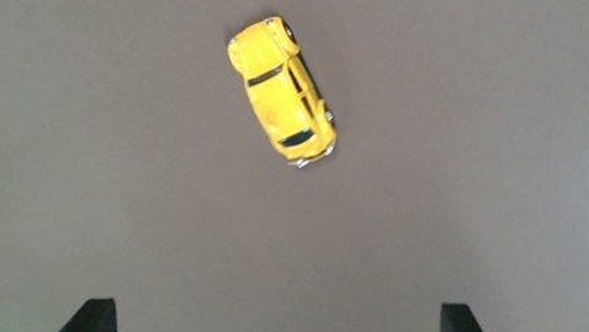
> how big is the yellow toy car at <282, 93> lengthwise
110 mm.
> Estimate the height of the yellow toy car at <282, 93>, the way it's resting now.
Its top is 34 mm up.
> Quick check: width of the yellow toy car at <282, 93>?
I'd put it at 48 mm.
